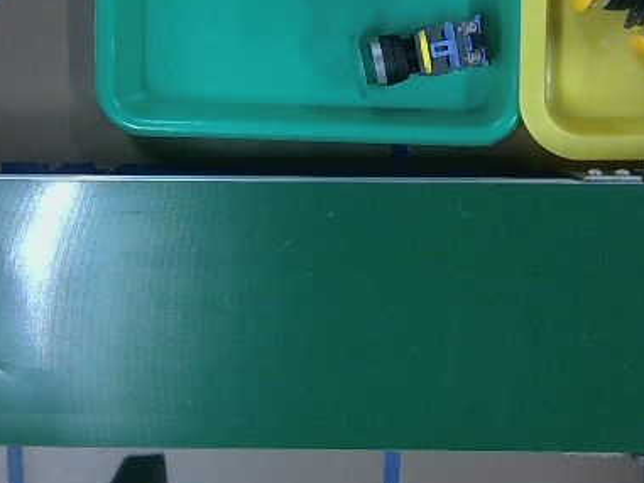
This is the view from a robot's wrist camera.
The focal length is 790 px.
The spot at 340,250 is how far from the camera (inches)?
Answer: Around 16.7 inches.
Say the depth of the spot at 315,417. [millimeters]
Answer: Around 440 millimeters.
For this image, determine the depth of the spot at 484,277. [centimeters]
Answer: Around 42.2 centimeters.
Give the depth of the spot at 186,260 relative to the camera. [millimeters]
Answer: Around 429 millimeters.
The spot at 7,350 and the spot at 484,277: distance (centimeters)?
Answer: Around 26.3 centimeters.
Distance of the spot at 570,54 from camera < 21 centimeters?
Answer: Nope.
